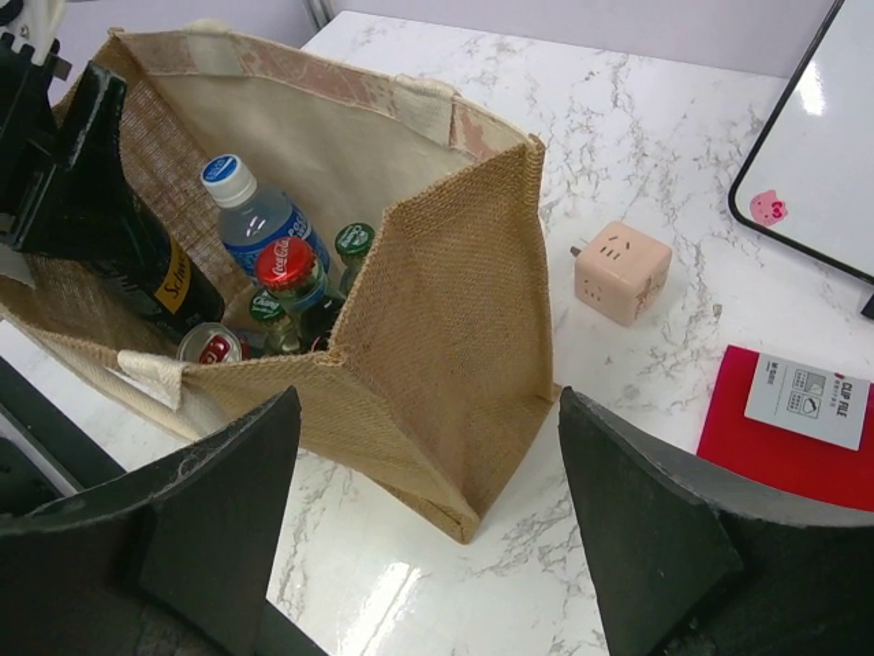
Say the depth of the can. No need to be exact. Reply in plain English.
Answer: Its depth is about 366mm.
Project the fingertip-to-white label @ (817, 403) vector onto the approach axis: how long is it? No need to be exact. Reply in plain English.
Answer: 121mm more.
can u tell if the white label @ (817, 403) is left or right of gripper
Reply in plain English.
Answer: For the white label @ (817, 403), it's right.
can u tell if the can is left or right of gripper
Reply in plain English.
Answer: That's left.
